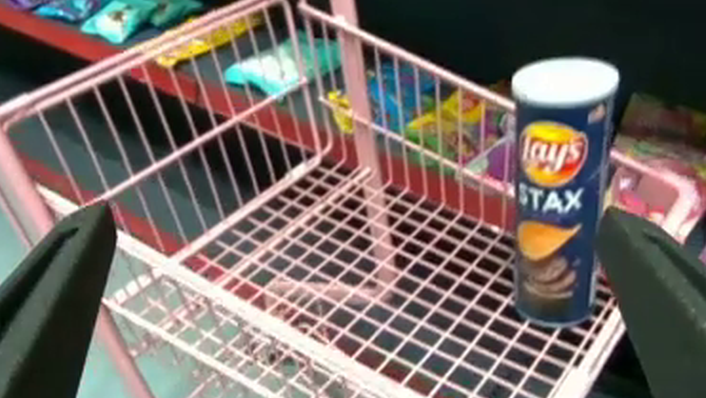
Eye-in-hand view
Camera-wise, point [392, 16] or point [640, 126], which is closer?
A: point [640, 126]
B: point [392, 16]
A
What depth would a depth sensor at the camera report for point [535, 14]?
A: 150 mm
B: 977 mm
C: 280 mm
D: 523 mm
B
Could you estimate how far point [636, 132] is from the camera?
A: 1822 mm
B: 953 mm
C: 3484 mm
B
